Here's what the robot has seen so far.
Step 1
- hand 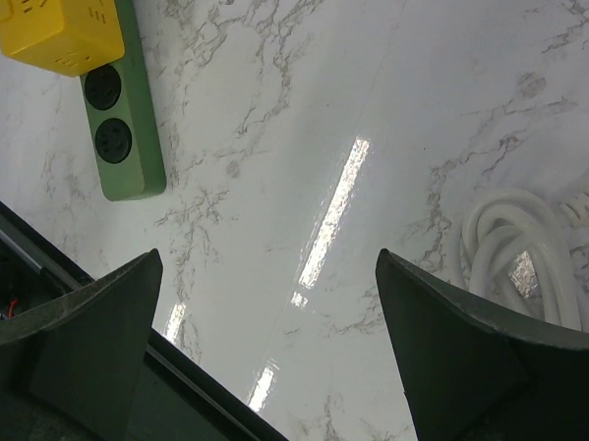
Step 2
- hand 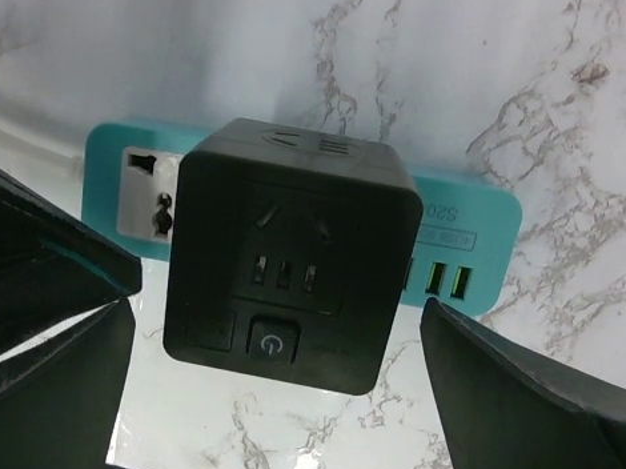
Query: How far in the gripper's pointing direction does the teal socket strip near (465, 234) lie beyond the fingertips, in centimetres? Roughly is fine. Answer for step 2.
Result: About 4 centimetres along the axis.
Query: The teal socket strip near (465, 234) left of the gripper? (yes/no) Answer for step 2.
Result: No.
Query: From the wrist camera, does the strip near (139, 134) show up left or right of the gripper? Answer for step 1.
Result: The answer is left.
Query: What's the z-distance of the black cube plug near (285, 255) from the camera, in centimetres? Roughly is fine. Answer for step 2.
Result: About 13 centimetres.
